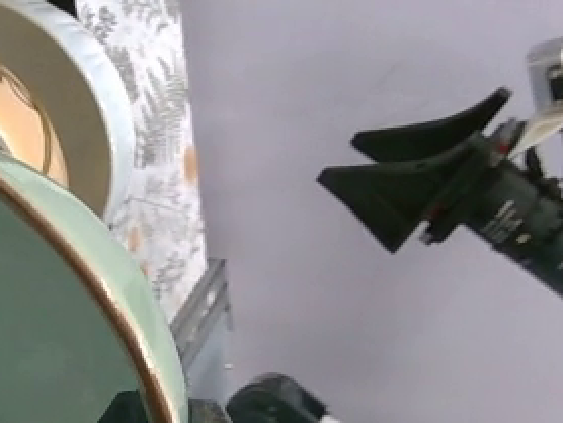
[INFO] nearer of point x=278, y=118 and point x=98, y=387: point x=98, y=387
